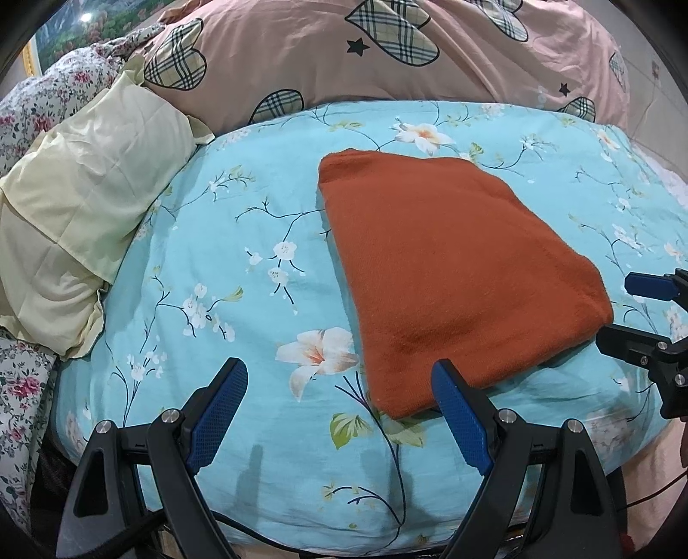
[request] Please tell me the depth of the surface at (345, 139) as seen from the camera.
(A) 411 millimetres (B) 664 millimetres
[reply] (A)
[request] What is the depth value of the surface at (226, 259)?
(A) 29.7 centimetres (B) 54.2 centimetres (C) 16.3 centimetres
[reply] (A)
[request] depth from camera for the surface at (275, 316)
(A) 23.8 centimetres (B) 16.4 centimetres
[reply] (A)
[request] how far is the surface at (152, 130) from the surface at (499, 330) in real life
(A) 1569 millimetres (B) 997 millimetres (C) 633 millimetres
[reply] (C)
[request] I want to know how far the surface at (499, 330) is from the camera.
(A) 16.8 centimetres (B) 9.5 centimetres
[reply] (A)
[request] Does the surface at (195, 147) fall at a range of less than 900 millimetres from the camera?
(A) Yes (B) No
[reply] (A)
